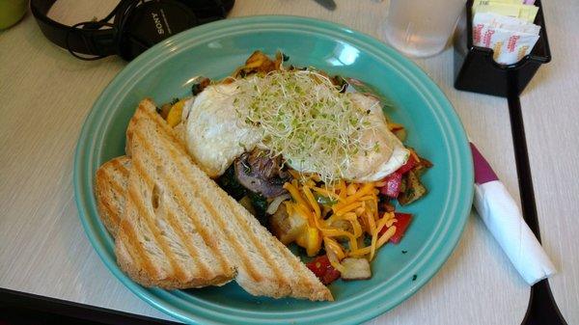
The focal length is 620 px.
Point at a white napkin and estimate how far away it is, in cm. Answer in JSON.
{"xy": [511, 231], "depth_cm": 41.6}
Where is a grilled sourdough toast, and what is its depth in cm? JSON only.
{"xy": [195, 225], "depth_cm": 41.3}
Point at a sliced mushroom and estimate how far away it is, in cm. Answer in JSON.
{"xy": [261, 174], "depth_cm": 44.0}
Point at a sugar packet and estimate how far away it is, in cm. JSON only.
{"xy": [504, 42], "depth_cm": 47.6}
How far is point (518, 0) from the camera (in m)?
0.495
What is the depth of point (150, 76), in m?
0.483
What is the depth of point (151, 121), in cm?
45.5
